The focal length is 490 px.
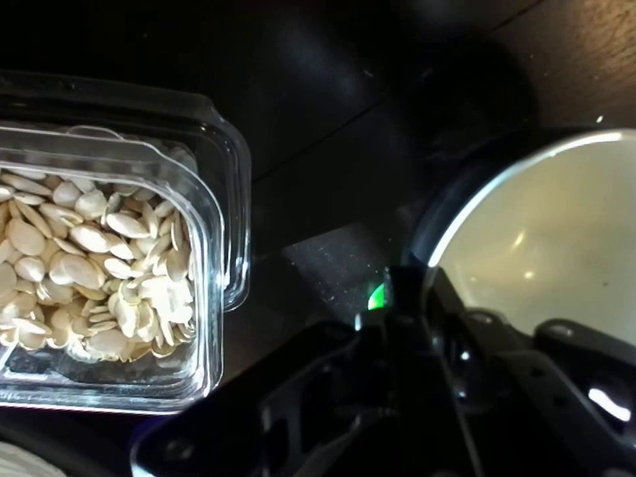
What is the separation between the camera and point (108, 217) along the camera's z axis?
20.8cm

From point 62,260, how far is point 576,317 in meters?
0.22

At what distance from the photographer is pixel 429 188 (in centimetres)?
24.8

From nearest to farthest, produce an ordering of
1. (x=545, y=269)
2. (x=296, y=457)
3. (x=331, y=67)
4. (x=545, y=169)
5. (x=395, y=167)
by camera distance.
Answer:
1. (x=296, y=457)
2. (x=545, y=169)
3. (x=545, y=269)
4. (x=331, y=67)
5. (x=395, y=167)

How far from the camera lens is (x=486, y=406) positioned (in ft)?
0.34

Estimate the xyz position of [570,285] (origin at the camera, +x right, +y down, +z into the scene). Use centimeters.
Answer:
(10.2, 1.9, 19.3)

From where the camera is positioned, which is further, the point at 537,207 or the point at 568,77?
the point at 568,77

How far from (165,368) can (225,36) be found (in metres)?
0.16

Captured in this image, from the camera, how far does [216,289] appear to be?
203 millimetres

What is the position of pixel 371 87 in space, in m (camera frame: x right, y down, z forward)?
(0.025, -0.068, 0.220)

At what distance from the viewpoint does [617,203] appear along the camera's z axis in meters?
0.17

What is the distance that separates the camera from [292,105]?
226 millimetres

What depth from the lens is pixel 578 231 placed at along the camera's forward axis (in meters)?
0.19

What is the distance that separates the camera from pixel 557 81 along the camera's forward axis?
21.5 centimetres

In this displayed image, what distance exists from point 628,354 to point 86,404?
0.23 meters

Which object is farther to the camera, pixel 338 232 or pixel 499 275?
pixel 338 232

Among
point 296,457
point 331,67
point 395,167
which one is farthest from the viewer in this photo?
point 395,167

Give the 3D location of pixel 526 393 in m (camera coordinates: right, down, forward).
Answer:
(0.039, 0.029, 0.090)

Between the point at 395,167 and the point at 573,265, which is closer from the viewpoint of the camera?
the point at 573,265

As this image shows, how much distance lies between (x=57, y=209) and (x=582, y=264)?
216 millimetres

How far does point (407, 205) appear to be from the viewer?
0.25m

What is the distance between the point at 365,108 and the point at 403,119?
19 millimetres
